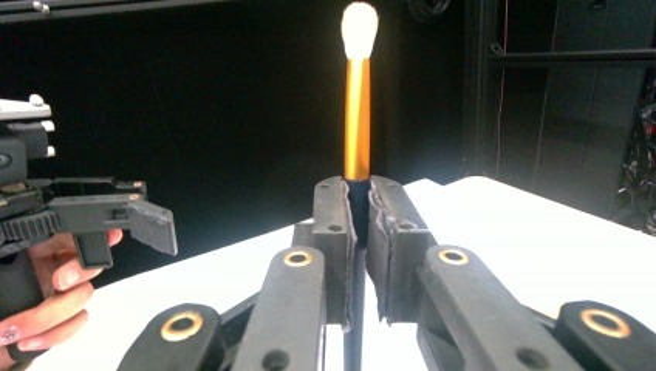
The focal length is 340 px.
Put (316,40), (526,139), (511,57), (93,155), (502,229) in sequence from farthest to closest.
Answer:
(526,139)
(511,57)
(316,40)
(93,155)
(502,229)

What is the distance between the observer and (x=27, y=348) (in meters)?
0.21

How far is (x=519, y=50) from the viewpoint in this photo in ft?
3.98

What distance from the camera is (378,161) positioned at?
4.194 feet

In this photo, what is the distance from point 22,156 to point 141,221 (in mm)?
75

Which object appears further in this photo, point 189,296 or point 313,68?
point 313,68

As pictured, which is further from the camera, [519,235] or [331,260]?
[519,235]

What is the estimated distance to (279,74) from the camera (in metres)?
1.04

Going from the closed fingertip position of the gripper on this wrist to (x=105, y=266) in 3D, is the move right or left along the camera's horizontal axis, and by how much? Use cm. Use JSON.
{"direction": "left", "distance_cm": 15.5}

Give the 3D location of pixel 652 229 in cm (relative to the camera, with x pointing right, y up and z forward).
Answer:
(133.1, -18.2, 137.1)

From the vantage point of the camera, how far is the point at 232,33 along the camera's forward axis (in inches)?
37.32

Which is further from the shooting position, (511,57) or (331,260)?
(511,57)

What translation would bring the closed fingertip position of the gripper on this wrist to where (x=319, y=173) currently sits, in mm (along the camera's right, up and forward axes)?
(-37, 47, 1083)

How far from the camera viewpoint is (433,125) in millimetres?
1338

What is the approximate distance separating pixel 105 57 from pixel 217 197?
474 millimetres

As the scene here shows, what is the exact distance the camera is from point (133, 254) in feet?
3.23

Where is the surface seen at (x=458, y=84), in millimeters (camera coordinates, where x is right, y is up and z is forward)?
(520, 401, 1329)

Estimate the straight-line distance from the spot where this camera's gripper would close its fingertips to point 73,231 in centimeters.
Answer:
18.8

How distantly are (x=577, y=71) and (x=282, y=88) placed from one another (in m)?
1.05

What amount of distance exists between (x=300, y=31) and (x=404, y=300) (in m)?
1.07

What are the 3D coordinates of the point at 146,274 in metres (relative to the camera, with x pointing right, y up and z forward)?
(-0.200, -0.098, 0.369)

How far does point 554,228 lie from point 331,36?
2.951ft

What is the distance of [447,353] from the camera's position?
0.06m

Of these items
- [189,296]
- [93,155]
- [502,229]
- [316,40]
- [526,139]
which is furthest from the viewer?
[526,139]

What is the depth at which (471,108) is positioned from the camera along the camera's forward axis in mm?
1295

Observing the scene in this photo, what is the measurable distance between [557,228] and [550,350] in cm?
40.1

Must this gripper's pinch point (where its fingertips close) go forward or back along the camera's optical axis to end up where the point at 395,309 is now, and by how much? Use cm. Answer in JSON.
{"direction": "back", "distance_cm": 3.3}
